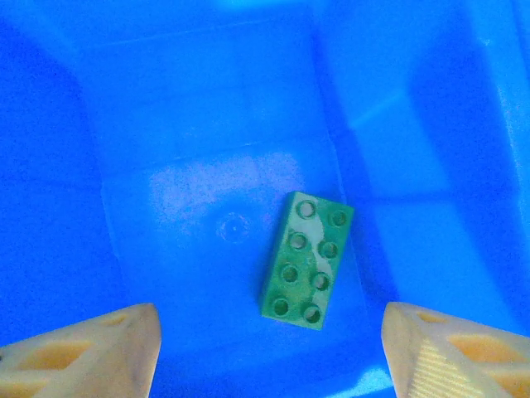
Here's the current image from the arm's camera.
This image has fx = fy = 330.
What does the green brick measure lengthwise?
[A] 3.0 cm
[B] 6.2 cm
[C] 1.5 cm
[B]
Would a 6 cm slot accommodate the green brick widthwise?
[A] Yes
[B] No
[A]
